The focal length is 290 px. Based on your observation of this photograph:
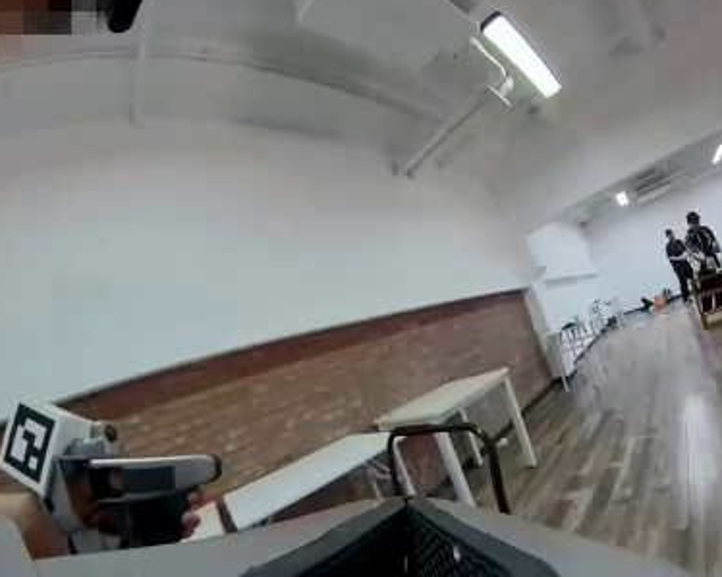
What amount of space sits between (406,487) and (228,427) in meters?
0.958

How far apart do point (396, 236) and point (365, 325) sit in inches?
32.30

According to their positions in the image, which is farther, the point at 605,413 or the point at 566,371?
the point at 566,371

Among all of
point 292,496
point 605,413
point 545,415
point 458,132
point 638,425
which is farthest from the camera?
point 458,132

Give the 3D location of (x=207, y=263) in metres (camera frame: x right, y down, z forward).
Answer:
(-0.831, -0.159, 1.561)

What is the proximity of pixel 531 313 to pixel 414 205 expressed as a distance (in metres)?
2.156

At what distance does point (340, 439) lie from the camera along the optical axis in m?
1.597

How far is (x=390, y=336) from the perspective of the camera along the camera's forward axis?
2.132 m

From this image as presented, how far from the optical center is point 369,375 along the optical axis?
6.232 feet

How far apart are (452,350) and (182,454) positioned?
2112mm

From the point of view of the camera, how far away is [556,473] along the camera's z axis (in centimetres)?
133.3

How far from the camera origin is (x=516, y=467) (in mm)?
1637

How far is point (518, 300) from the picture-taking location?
3.432 metres

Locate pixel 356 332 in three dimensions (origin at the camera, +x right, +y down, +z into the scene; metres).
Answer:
(-0.036, 0.300, 1.990)

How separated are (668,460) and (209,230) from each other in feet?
9.474

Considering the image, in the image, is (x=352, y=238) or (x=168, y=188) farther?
(x=352, y=238)

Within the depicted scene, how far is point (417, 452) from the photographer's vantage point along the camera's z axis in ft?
5.881

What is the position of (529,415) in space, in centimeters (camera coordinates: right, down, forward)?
(175.9, 127.7, 251.5)

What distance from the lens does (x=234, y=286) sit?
62.37 inches

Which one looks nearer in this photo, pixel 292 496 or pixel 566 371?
pixel 292 496

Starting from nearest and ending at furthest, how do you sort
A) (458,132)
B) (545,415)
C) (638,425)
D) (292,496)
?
1. (292,496)
2. (638,425)
3. (545,415)
4. (458,132)

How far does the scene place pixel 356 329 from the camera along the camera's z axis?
2.003 meters

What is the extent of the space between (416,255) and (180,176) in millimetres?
1772
